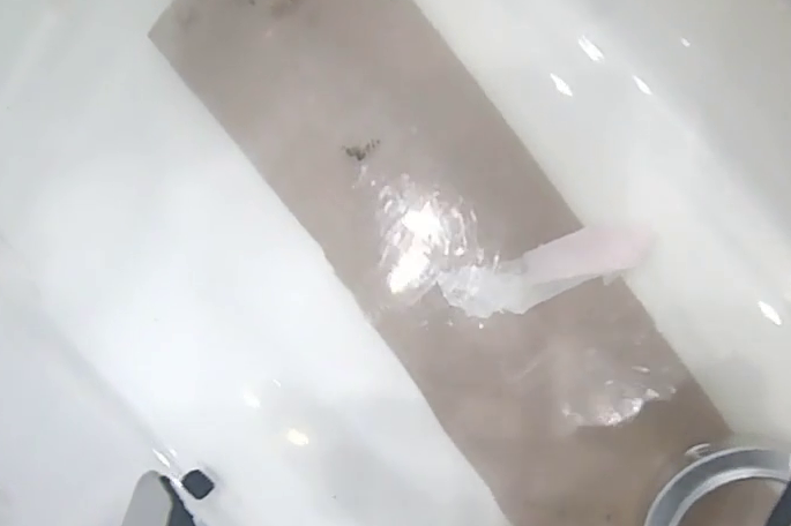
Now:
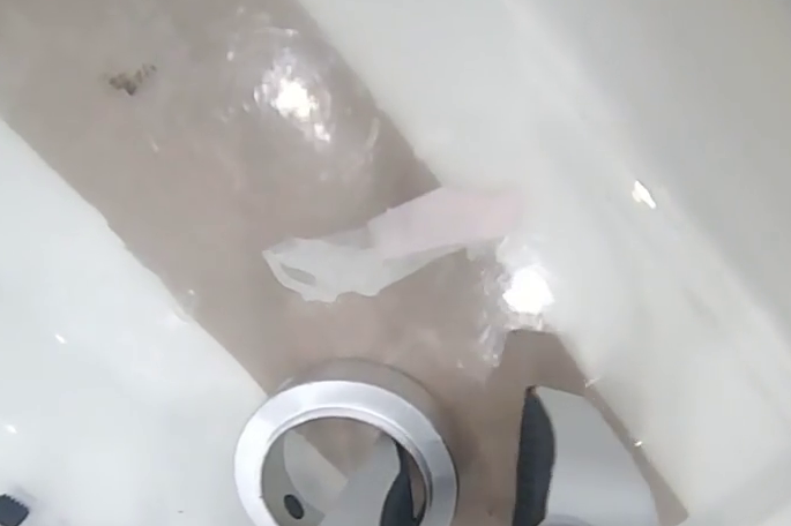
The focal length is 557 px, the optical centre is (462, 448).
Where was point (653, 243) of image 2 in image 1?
[766, 275]
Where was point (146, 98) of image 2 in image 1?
[370, 163]
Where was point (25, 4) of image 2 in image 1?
[293, 96]
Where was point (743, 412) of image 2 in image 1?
out of view
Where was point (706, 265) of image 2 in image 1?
out of view
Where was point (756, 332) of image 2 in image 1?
out of view
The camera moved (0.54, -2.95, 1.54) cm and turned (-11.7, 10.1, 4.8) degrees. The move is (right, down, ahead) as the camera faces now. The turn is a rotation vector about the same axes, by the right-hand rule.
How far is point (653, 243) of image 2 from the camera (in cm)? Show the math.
Same point in image 1: (766, 275)
Lens distortion: small
With the camera's turn undone = (766, 275) rotated by (11.7, -10.1, -4.8) degrees = (649, 137)
Parallax in y = 137 - 243 = -106 px
Pixels from centre = 137 - 448 = -311 px
Depth = (focal length · move down - pixels from centre · move ahead) / parallax = (557 · (-2.95) - (-311) · 1.54) / (-106) = (-1643.15 - (-478.94)) / (-106) = -1164.21 / (-106) = 11.0 cm
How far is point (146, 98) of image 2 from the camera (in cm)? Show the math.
Same point in image 1: (370, 163)
Lens distortion: too large to triangulate
Depth ≈ 9.7 cm
